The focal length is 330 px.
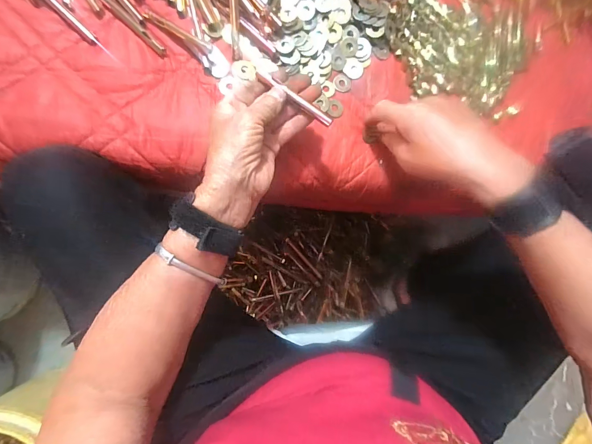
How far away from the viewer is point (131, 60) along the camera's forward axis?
355mm

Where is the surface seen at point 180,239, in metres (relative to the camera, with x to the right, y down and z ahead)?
(-0.096, 0.014, 0.273)

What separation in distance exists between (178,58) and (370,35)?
22.5cm

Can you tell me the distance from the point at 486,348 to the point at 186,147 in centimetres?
65.1

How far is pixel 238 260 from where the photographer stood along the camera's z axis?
70.2 cm

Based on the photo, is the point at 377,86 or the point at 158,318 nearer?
the point at 158,318

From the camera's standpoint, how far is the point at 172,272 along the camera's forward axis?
0.902ft

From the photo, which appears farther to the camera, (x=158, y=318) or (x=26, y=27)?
(x=26, y=27)

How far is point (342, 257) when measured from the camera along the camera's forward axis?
0.708 m

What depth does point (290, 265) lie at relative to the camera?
658 millimetres

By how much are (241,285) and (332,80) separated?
1.456 feet

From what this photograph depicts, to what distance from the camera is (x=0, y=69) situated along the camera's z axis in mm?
331

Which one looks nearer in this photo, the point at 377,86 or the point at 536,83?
the point at 377,86

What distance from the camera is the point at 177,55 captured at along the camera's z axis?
1.206 feet

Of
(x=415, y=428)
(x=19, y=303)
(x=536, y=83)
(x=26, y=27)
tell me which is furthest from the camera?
(x=19, y=303)

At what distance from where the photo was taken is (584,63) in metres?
0.463

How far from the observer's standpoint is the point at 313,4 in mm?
385

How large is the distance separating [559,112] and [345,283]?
446 mm

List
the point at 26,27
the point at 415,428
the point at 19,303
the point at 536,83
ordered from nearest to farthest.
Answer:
the point at 415,428 → the point at 26,27 → the point at 536,83 → the point at 19,303

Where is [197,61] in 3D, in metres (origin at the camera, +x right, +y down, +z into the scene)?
(-0.111, -0.179, 0.370)

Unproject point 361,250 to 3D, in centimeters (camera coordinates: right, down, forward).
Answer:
(14.2, 6.2, 73.2)

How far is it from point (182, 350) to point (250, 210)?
0.141 meters

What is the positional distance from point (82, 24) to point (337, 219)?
0.516 m
